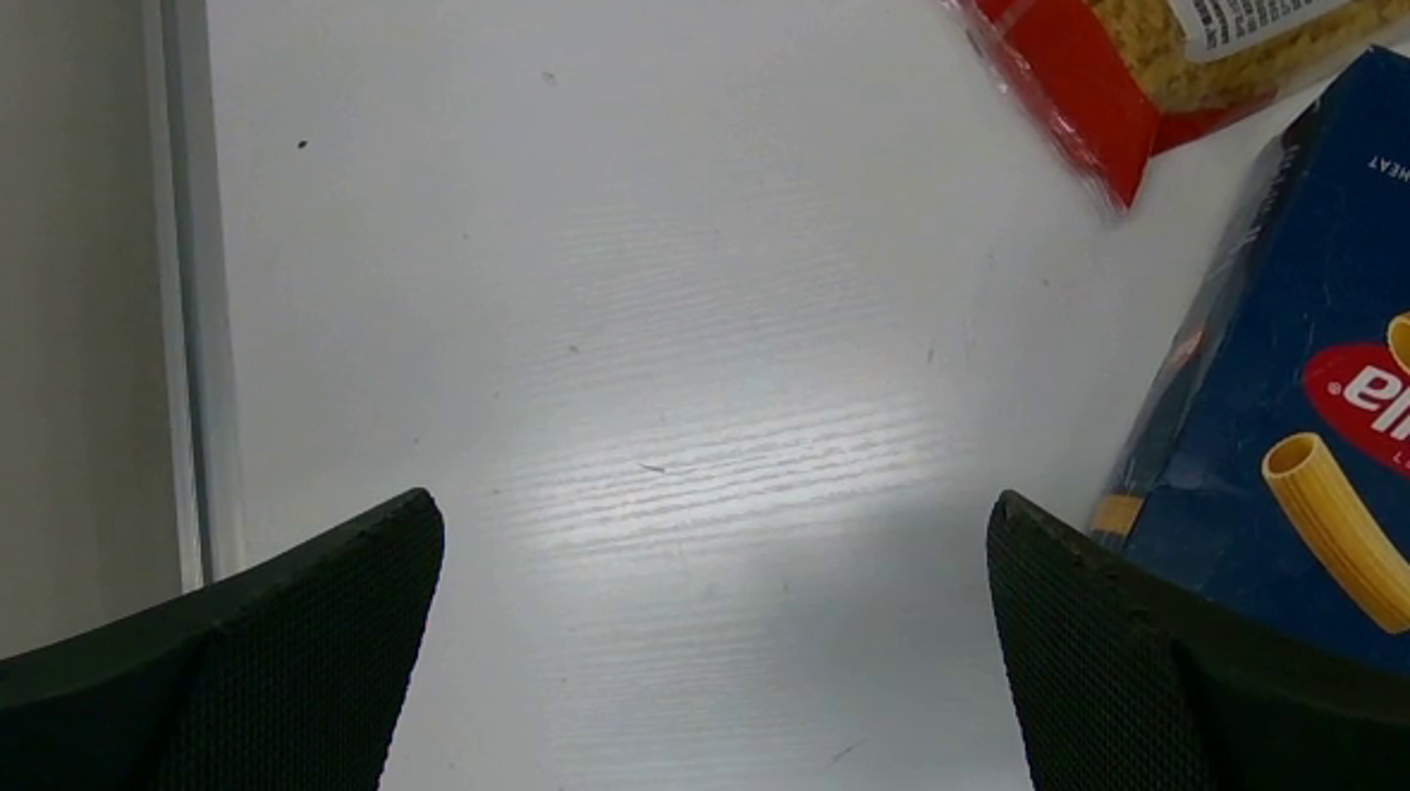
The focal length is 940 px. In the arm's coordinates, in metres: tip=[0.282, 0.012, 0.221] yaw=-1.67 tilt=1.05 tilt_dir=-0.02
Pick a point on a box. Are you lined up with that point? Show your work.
Box: pixel (1310, 479)
Spot straight below the gripper: (806, 530)
Offset right in the picture ≈ 0.150 m
Offset up in the picture ≈ 0.014 m
Picture right, in the arm's axes = (cos(yaw), sin(yaw)) = (cos(-1.67), sin(-1.67)) = (-0.099, -0.995)
Picture up, in the arm's axes = (-sin(yaw), cos(yaw)) = (0.995, -0.099)
Move = offset right × picture right + offset up × picture up = 0.150 × (-0.099, -0.995) + 0.014 × (0.995, -0.099) = (-0.001, -0.151) m
Goal = tip + move = (0.282, 0.012) + (-0.001, -0.151) = (0.281, -0.139) m
Distance to move = √((-0.001)² + (-0.151)²) = 0.151 m
Lined up (within 0.02 m)? 0.151 ≥ 0.02, so no
